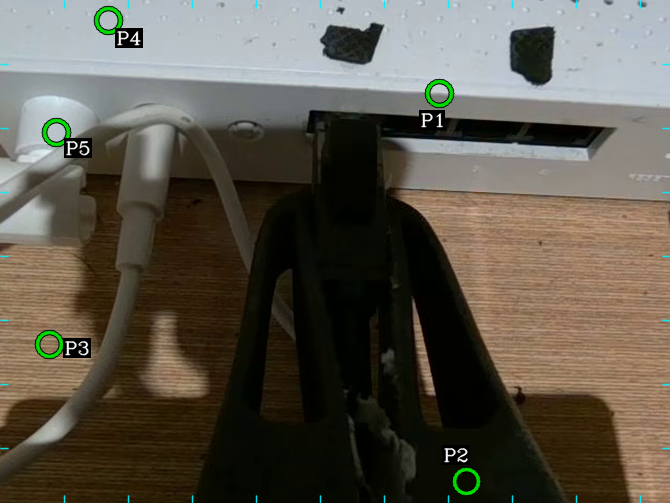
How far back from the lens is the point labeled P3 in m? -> about 0.124 metres
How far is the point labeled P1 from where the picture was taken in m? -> about 0.114 metres
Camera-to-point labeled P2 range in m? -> about 0.077 metres
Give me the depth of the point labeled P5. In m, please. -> about 0.111 metres
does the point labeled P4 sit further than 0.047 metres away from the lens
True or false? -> true
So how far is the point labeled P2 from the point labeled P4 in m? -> about 0.090 metres
